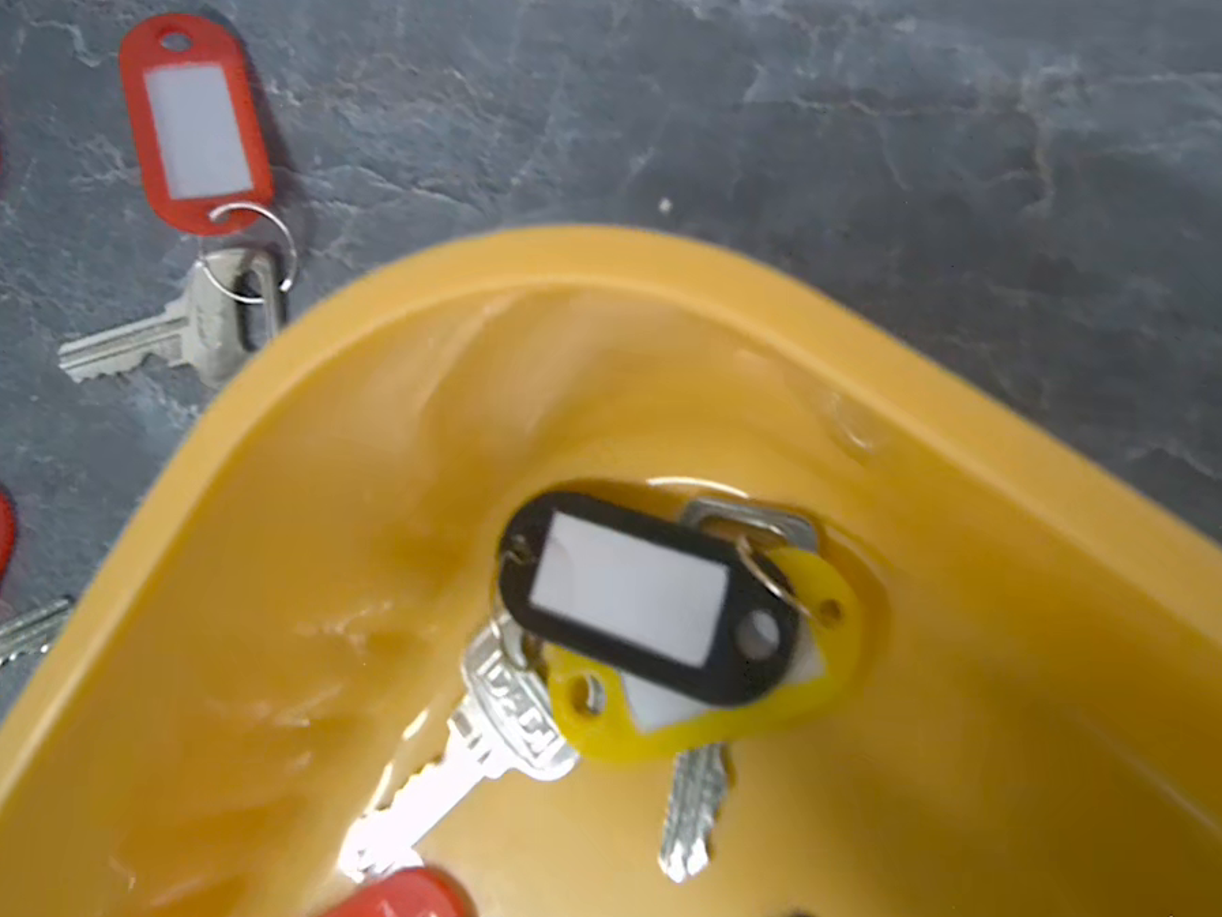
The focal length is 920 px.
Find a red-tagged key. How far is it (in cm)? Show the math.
Position in the image: (188, 87)
Edges: (134, 136), (256, 110)
Size in the image = √((256 - 134)² + (136 - 110)²) = 125 px
Real size ≈ 2.2 cm
Distance = focal length × real size / size in the image = 920 × 2.2 / 125 = 16.2 cm
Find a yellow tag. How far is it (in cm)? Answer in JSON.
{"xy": [616, 711], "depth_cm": 13.9}
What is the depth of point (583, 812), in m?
0.144
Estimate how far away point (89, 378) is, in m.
0.185
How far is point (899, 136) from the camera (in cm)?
14.5
